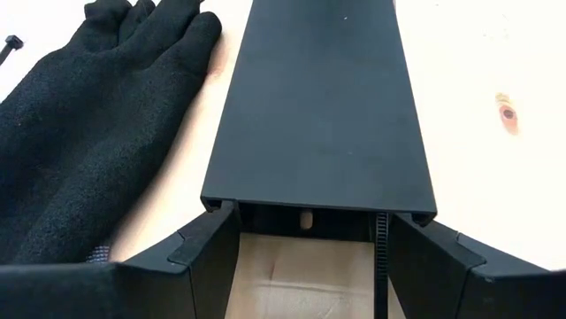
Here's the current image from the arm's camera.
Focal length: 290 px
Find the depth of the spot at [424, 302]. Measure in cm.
7.4
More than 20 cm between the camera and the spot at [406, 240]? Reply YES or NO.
NO
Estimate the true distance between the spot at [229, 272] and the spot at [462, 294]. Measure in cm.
6.1
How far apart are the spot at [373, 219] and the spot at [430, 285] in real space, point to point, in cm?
3.6
